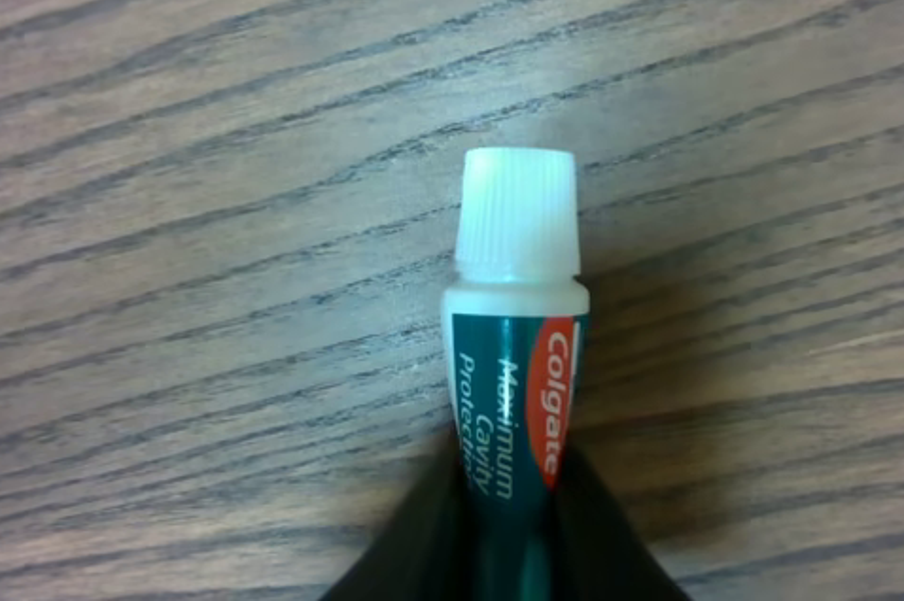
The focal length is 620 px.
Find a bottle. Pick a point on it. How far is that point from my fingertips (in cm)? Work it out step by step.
Where the fingertips would meet: at (501, 483), depth ≈ 9.5 cm
Bottle: at (515, 305), depth ≈ 7.6 cm
Forward = object depth − fingertip depth = 7.6 − 9.5 = -1.9 cm
Right of the fingertips ≈ 0.2 cm
Down from the fingertips ≈ -2.9 cm
Straight-line distance = √(forward² + right² + down²) = √((-1.9)² + 0.2² + (-2.9)²) = 3.5 cm
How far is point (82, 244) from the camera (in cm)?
10.3
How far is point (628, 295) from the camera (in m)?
0.101
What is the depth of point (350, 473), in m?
0.103
